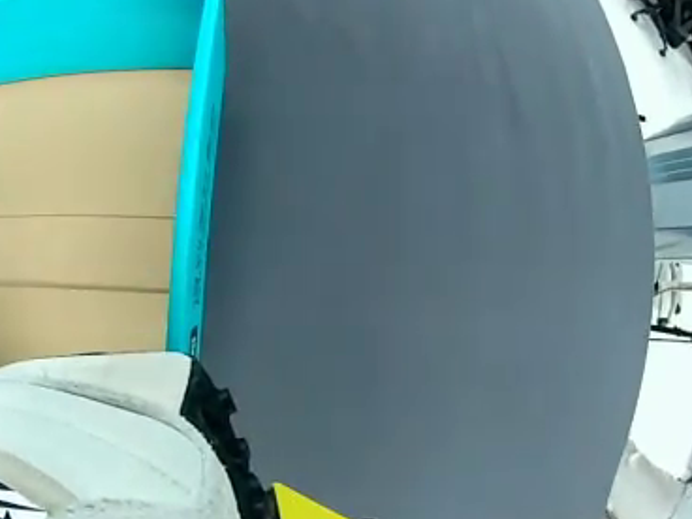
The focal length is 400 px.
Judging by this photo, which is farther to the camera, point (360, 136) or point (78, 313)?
point (360, 136)

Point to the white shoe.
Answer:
[19,495]

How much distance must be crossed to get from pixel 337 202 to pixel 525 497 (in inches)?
16.92

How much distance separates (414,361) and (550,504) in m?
0.337

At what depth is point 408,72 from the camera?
387mm

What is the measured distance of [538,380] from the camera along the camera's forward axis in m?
0.417

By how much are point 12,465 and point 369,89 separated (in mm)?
395

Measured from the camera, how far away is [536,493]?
16.60 inches

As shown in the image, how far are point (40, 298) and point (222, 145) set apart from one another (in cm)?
20.9

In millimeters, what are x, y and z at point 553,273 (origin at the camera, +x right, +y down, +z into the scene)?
(250, 5, 429)

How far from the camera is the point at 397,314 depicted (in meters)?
0.363

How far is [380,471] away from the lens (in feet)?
1.157

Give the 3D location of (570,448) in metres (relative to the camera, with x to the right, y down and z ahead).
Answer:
(0.328, 0.229, 0.440)

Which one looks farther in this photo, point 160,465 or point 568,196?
point 568,196

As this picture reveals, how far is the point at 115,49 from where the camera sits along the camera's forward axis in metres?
0.265

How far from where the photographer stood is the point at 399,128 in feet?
1.236

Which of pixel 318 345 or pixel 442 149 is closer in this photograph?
pixel 318 345

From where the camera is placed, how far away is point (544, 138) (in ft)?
1.442
